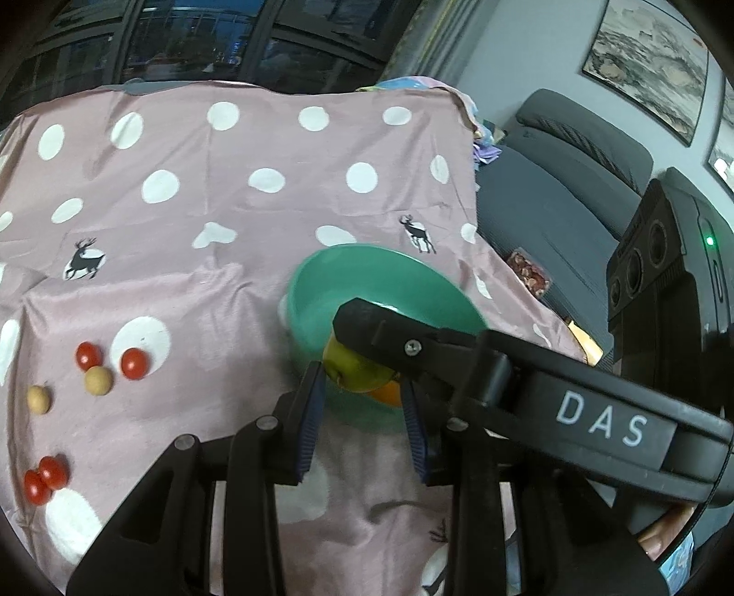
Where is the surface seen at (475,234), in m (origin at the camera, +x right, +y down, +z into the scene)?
(0.276, -0.168, 0.671)

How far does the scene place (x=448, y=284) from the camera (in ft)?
1.05

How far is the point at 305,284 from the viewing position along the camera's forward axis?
26.0 centimetres

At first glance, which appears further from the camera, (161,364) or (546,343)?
(546,343)

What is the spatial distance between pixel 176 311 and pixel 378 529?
270 mm

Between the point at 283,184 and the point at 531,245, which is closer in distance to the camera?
the point at 283,184

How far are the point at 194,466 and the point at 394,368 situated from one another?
68 mm

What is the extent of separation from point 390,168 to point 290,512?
0.60m

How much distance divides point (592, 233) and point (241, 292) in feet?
2.82

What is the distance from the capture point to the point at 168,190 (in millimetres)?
345

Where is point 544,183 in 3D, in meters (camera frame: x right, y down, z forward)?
(0.537, -0.358, 0.682)

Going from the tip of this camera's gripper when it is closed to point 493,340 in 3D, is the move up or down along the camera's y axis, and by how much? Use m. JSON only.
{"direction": "up", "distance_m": 0.028}

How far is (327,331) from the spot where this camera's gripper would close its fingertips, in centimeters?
17.0

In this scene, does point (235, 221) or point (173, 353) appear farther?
point (235, 221)

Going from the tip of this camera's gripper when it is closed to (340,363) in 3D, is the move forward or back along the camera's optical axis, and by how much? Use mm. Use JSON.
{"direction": "back", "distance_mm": 19}

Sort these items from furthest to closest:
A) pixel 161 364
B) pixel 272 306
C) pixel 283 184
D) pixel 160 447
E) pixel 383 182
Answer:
pixel 383 182
pixel 283 184
pixel 272 306
pixel 161 364
pixel 160 447

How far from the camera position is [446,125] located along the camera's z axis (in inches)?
22.20

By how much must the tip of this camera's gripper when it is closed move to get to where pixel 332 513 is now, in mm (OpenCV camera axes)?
(-24, 109, 19)

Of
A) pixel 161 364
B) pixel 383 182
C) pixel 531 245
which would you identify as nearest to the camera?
pixel 161 364

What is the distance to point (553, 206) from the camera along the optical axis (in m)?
0.65

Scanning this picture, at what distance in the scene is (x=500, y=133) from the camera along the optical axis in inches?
35.07

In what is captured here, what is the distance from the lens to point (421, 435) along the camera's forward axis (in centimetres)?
7.4

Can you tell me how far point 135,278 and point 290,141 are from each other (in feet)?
1.35

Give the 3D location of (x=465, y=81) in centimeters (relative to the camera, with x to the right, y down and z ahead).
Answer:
(48.3, -108.9, 102.1)

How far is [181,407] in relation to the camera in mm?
182

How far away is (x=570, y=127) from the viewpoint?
2.112ft

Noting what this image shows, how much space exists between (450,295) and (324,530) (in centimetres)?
27.1
